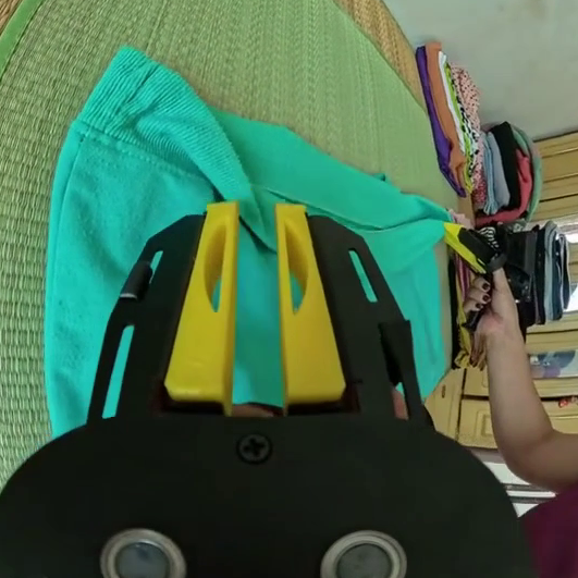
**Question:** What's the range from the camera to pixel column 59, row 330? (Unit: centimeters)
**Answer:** 15cm or so.

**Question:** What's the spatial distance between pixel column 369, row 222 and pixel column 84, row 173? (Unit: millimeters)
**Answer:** It comes to 384mm.

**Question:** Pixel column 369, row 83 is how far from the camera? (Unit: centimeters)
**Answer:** The depth is 52cm.

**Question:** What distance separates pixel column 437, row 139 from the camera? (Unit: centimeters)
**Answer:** Around 89cm.

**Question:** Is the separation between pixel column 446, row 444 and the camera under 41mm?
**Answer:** no

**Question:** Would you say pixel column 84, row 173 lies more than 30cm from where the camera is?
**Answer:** no

